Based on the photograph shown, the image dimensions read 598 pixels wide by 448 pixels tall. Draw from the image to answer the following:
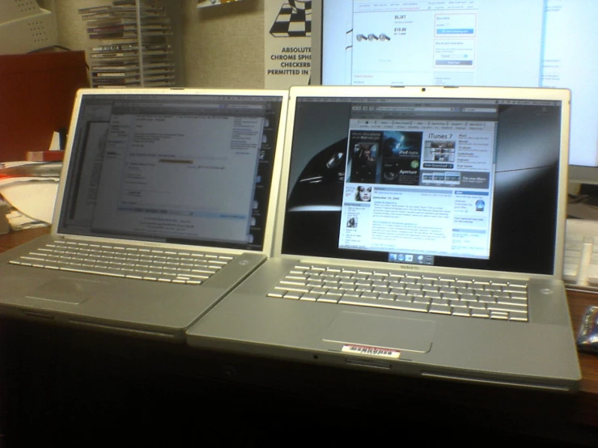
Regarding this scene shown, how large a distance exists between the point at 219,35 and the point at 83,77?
469mm

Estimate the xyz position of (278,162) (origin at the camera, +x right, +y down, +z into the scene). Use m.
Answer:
(-0.03, -0.09, 0.80)

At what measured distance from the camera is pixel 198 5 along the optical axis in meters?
1.48

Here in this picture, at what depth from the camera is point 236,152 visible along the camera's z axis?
0.82 metres

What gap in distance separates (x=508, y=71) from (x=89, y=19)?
1.09m

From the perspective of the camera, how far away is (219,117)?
2.74ft

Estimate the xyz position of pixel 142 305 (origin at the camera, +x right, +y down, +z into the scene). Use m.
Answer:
(-0.18, 0.09, 0.64)

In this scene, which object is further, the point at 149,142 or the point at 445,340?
the point at 149,142

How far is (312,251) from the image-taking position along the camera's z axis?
30.2 inches

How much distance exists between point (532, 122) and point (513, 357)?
333 mm

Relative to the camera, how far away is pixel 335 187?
77 centimetres

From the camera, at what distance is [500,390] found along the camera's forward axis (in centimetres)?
51

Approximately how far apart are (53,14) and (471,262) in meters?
1.62

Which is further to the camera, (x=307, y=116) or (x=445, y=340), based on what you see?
(x=307, y=116)

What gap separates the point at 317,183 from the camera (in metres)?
0.78

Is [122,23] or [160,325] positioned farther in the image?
[122,23]

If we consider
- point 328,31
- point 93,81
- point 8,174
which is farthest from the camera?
point 93,81

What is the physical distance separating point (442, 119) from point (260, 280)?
0.32m

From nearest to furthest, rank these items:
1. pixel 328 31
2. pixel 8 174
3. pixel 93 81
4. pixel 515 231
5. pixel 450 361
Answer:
1. pixel 450 361
2. pixel 515 231
3. pixel 328 31
4. pixel 8 174
5. pixel 93 81

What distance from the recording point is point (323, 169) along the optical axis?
2.55 ft

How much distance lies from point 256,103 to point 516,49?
43 cm

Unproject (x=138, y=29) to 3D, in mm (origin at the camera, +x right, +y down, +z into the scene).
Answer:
(-389, -472, 1364)

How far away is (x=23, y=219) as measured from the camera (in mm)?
1021
